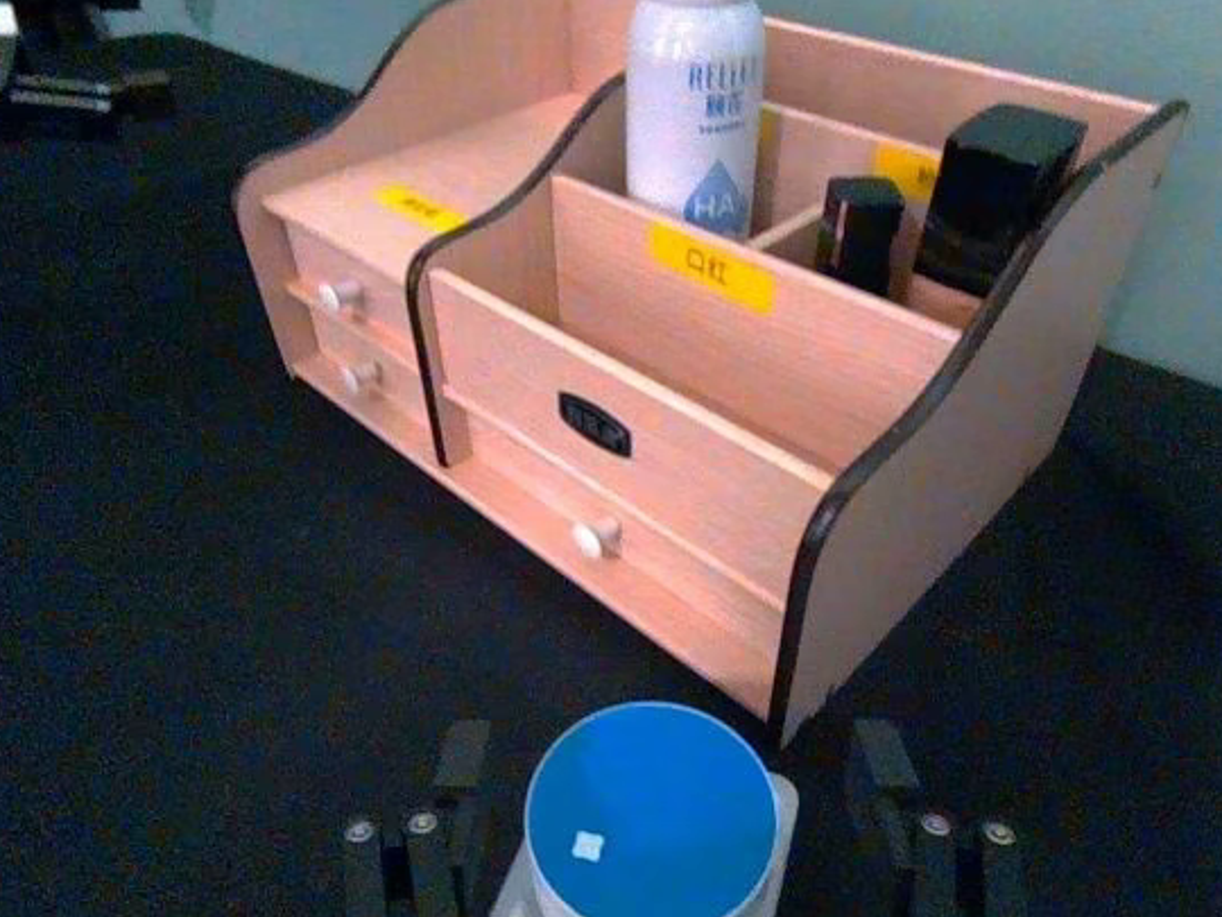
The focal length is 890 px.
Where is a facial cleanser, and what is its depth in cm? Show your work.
Pixel: (698, 114)
Opposite edges: (626, 77), (762, 82)
Apparent span = √((762 - 626)² + (82 - 77)²) = 136 px
True span ≈ 4.3 cm
Depth = focal length · true span / apparent span = 890 · 4.3 / 136 = 28.1 cm
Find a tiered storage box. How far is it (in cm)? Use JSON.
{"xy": [659, 399], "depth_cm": 23.9}
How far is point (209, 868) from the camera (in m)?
0.234
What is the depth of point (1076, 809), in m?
0.242
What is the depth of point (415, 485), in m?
0.350
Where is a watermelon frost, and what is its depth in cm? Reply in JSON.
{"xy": [648, 832], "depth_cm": 18.5}
